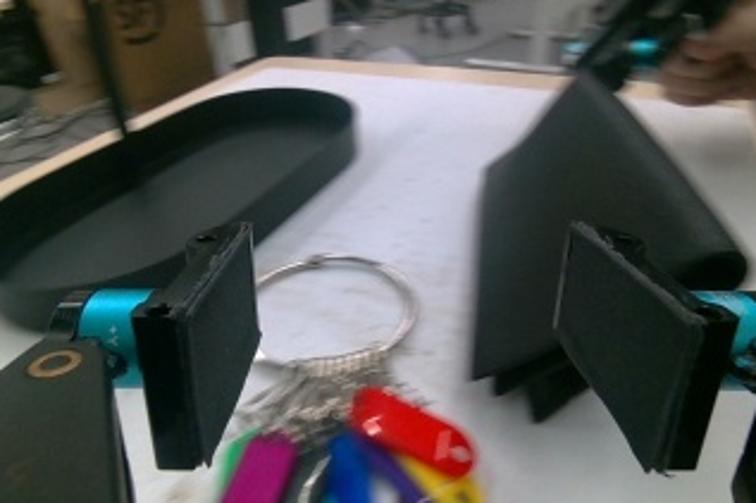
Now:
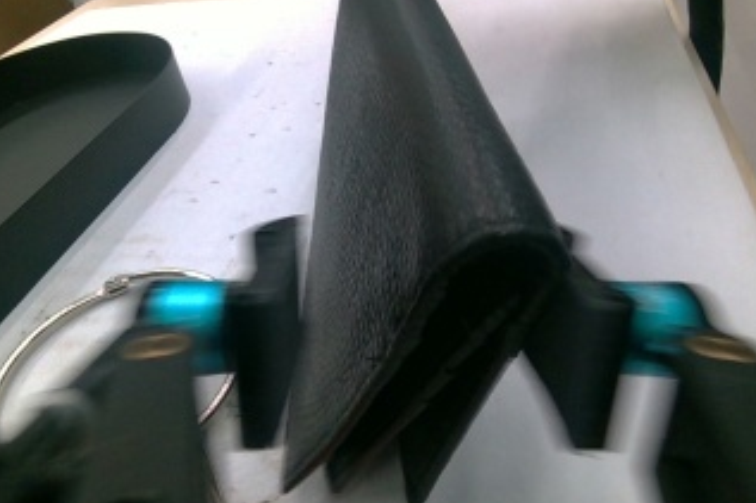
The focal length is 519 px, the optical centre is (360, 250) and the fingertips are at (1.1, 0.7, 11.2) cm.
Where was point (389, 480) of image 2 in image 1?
[518, 404]
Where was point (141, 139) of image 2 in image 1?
[329, 168]
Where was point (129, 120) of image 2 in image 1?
[325, 153]
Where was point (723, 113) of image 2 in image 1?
out of view
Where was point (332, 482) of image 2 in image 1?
[497, 389]
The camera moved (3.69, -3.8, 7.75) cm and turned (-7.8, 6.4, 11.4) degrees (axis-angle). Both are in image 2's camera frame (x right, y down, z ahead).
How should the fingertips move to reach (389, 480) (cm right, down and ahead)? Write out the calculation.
Match in image 1: (518, 404)
Lens distortion: small
Without the rotation = (518, 404) rotated by (7.8, -6.4, -11.4) degrees = (472, 300)
Disparity in y = 300 − 480 = -180 px
Pixels from centre = 300 − 250 = 50 px
Depth = (focal length × move down − pixels from centre × move ahead) ÷ disparity = (519 × (-3.8) − 50 × 7.75) ÷ (-180) = (-1972.2 − 387.5) ÷ (-180) = -2359.7 ÷ (-180) = 13.1 cm
Right of the camera = (x − centre x) × depth ÷ focal length = (389 − 360) × 13.1 ÷ 519 = 0.7 cm
Down from the camera = (y − centre y) × depth ÷ focal length = (480 − 250) × 13.1 ÷ 519 = 5.8 cm
Offset = (right, down, depth) − fingertips = (0.7, 5.8, 13.1) − (1.1, 0.7, 11.2) = (-0.4, 5.1, 1.9) cm
Would closing now pinch that exact spot? no
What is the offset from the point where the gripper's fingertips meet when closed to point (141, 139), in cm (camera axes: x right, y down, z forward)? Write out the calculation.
Match in image 1: (329, 168)
Lens distortion: small
Without the rotation = (329, 168) rotated by (7.8, -6.4, -11.4) degrees = (245, 106)
Disparity in x = 245 − 141 = 104 px
Pixels from centre = 245 − 360 = -115 px
Depth = (focal length × move right − pixels from centre × move ahead) ÷ disparity = (519 × 3.69 − (-115) × 7.75) ÷ 104 = (1915.11 − (-891.25)) ÷ 104 = 2806.36 ÷ 104 = 27.0 cm
Right of the camera = (x − centre x) × depth ÷ focal length = (141 − 360) × 27.0 ÷ 519 = -11.4 cm
Down from the camera = (y − centre y) × depth ÷ focal length = (139 − 250) × 27.0 ÷ 519 = -5.8 cm
Offset = (right, down, depth) − fingertips = (-11.4, -5.8, 27.0) − (1.1, 0.7, 11.2) = (-12.5, -6.5, 15.8) cm
Would closing now pinch that exact spot? no
